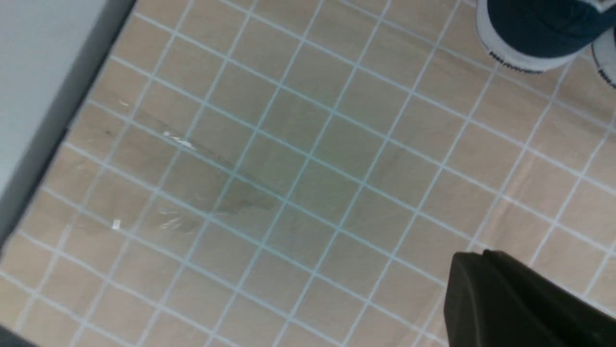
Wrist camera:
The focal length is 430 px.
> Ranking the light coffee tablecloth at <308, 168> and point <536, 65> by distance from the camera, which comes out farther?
The light coffee tablecloth at <308, 168>
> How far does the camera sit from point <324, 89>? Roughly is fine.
About 34 centimeters
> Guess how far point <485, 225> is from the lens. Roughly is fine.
About 33 centimeters
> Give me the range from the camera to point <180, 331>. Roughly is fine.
About 35 centimeters
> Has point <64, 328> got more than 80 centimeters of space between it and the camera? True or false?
False
